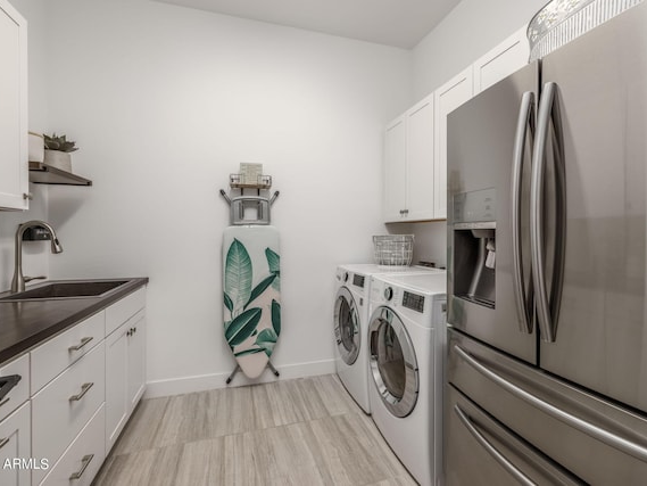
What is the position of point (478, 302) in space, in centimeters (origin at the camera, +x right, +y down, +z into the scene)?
(58, 22, 114)

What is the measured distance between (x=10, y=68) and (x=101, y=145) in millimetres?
913

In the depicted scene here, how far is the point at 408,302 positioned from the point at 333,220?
4.57 feet

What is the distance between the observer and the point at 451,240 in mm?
1268

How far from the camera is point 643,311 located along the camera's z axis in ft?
2.08

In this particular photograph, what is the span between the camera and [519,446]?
924mm

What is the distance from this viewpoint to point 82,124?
225 centimetres

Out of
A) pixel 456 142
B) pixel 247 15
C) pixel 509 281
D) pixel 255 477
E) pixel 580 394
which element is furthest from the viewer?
pixel 247 15

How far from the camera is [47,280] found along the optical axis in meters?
2.16

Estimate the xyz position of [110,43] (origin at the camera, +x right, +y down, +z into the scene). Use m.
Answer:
(-1.56, -1.46, 2.30)

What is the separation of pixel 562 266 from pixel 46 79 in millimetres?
3119

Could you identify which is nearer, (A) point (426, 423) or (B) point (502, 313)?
(B) point (502, 313)

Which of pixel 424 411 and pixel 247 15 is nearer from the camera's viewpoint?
pixel 424 411

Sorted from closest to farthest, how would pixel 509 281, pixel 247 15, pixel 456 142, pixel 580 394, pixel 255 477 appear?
pixel 580 394 < pixel 509 281 < pixel 456 142 < pixel 255 477 < pixel 247 15

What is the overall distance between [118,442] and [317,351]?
1476mm

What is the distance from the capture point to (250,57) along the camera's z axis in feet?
8.43

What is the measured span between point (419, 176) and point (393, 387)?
1.47 m

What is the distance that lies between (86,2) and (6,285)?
201cm

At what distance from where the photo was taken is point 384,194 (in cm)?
287

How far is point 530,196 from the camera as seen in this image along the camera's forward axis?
829 mm

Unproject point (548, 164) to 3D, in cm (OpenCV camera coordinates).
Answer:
(61, -21, 81)

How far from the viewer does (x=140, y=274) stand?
2.37 m

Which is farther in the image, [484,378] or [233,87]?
[233,87]
